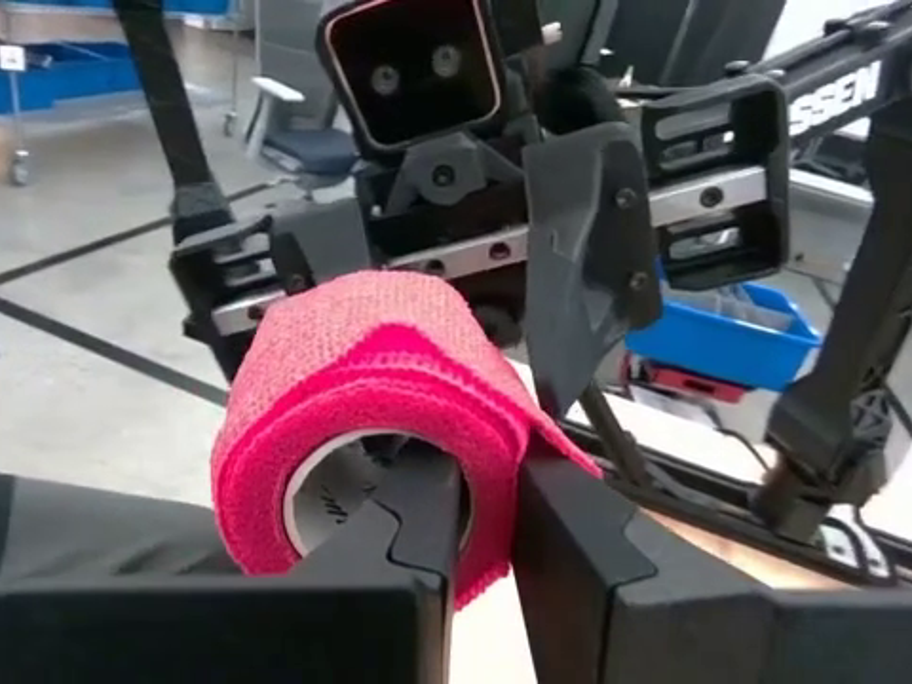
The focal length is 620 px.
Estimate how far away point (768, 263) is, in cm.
18.0
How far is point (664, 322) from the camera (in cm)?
184.9
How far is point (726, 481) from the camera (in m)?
0.605
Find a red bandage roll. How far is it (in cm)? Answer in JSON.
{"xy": [375, 361], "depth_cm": 8.9}
